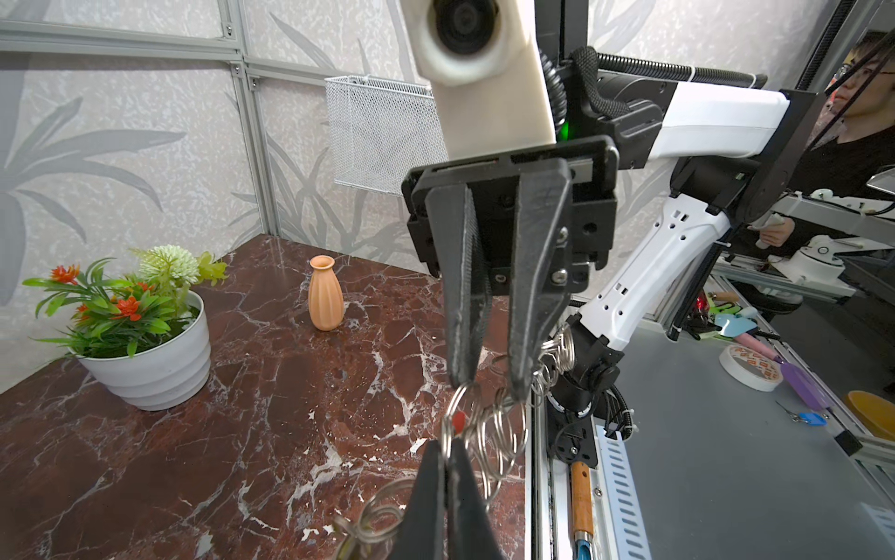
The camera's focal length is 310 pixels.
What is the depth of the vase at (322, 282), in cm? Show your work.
Actual size ≈ 13.1 cm
Opposite edges: (319, 255), (329, 330)
Apparent size = sqrt((329 - 319)^2 + (330 - 255)^2) = 76 px
Depth = focal length * actual size / apparent size = 310 * 13.1 / 76 = 53.4 cm
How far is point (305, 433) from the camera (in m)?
0.430
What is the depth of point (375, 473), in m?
0.401
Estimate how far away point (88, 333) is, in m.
0.342
